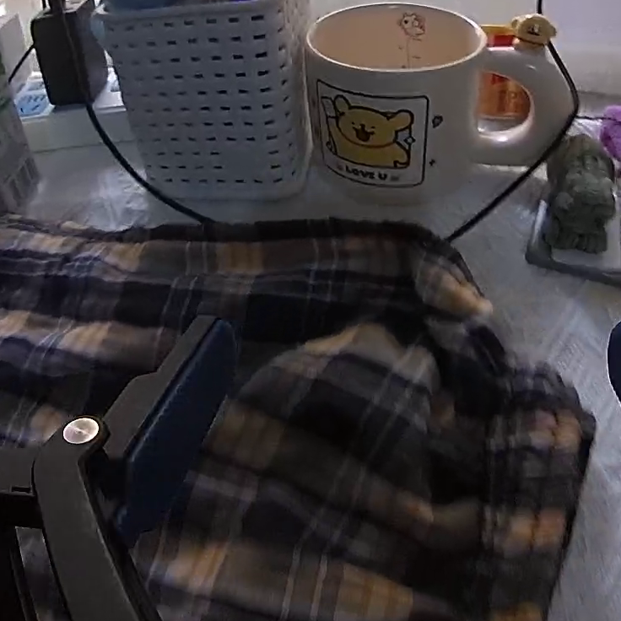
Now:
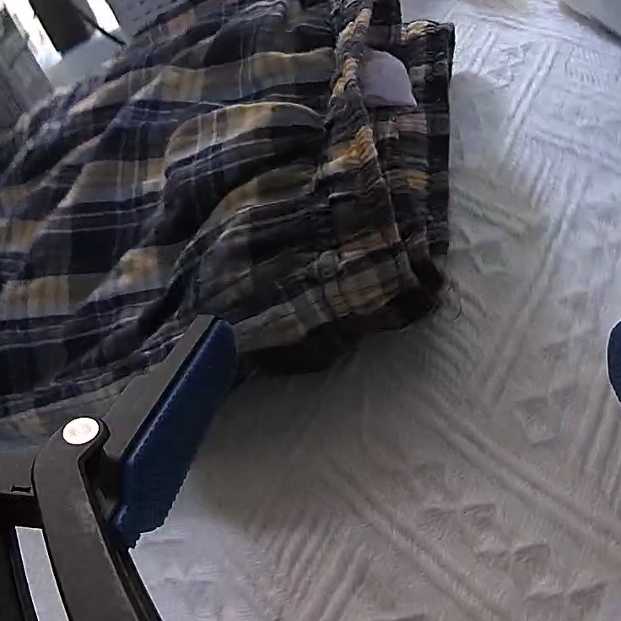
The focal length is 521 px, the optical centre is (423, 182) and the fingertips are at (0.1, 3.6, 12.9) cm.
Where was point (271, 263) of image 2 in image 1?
out of view
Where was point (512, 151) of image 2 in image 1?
[611, 593]
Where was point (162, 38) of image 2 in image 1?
[208, 277]
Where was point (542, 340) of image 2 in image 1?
out of view
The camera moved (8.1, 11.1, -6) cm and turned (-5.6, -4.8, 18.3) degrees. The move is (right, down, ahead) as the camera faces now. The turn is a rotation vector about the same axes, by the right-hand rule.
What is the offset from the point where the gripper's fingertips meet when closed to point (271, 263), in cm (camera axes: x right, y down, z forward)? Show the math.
Match in image 1: out of view, so can't triangulate
Depth by eye ≈ 13.4 cm
Right of the camera ≈ -4.1 cm
Down from the camera ≈ 2.2 cm
Offset = (right, down, depth) − fingertips = (-4.1, 2.2, 13.4) − (0.1, 3.6, 12.9) = (-4.2, -1.4, 0.5) cm
Between the fingers? maybe
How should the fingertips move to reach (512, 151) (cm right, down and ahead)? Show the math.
Match in image 1: (611, 593)
Lens distortion: too large to triangulate
Depth by eye ≈ 19.0 cm
Right of the camera = (x − centre x) × depth ÷ focal length = (512 − 423) × 19.0 ÷ 521 = 3.2 cm
Down from the camera = (y − centre y) × depth ÷ focal length = (151 − 182) × 19.0 ÷ 521 = -1.1 cm
Offset = (right, down, depth) − fingertips = (3.2, -1.1, 19.0) − (0.1, 3.6, 12.9) = (3.1, -4.7, 6.1) cm
Between the fingers? no
